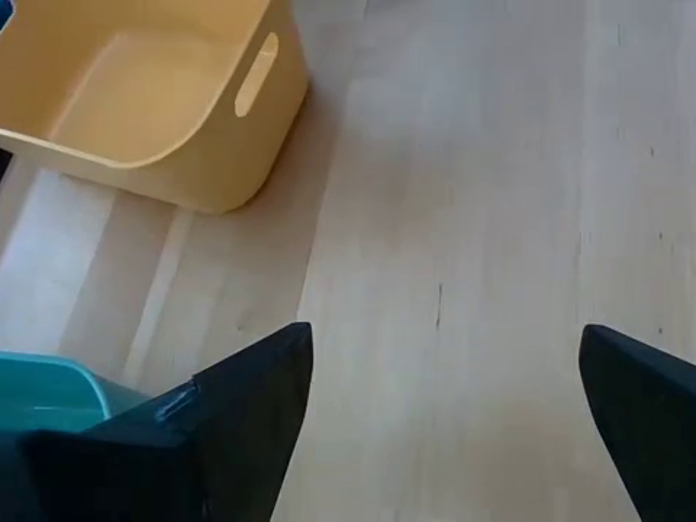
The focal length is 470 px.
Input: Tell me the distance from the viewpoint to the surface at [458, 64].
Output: Close to 28.1 cm.
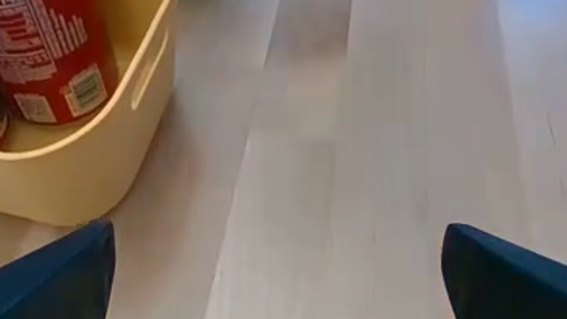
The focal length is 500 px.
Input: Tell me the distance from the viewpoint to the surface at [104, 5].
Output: Close to 27.1 cm.
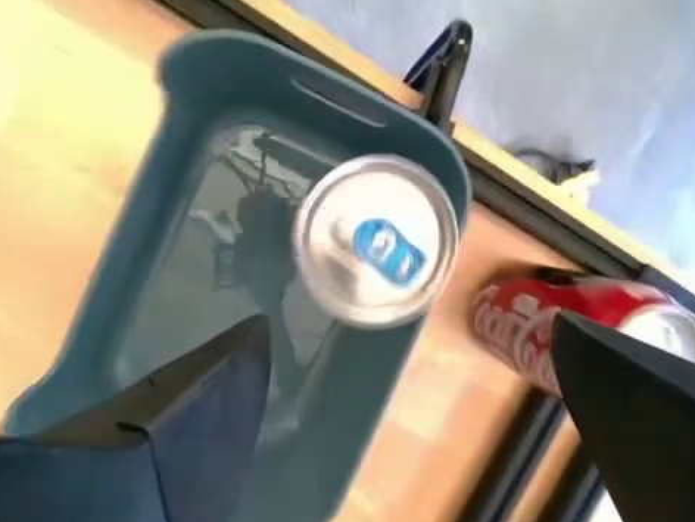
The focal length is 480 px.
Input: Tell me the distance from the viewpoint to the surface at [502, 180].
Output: Close to 28.0 cm.
